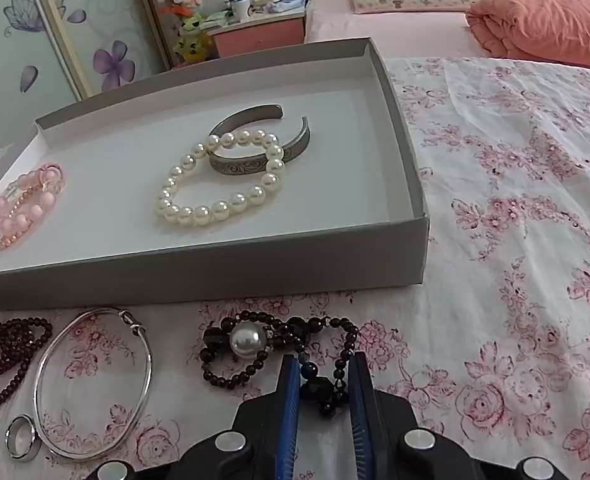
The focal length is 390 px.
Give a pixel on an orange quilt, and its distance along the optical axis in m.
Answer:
(584, 26), 0.685 m

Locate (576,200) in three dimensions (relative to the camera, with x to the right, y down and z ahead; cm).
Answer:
(14.0, -2.3, 15.8)

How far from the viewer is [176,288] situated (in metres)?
0.149

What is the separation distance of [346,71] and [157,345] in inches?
9.01

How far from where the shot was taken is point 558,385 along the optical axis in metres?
0.102

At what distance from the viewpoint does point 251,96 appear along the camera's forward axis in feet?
0.924

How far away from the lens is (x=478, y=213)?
0.535 feet

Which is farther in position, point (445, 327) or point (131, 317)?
point (131, 317)

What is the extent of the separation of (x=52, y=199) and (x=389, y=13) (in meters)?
1.548

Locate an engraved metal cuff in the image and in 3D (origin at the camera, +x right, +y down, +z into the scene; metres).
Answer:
(246,165), at (-0.027, -0.041, 0.208)

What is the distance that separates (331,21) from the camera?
4.576 ft

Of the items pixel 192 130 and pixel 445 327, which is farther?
pixel 192 130

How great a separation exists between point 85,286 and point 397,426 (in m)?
0.139

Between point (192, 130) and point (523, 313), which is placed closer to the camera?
point (523, 313)

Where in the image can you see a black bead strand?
(287, 346)

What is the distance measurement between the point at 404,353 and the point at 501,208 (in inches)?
3.49

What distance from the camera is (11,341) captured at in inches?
6.12

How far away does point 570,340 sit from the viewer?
0.366 feet

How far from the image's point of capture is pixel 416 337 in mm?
129

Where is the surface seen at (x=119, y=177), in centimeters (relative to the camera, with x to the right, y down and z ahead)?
(-12.0, -4.3, 24.4)
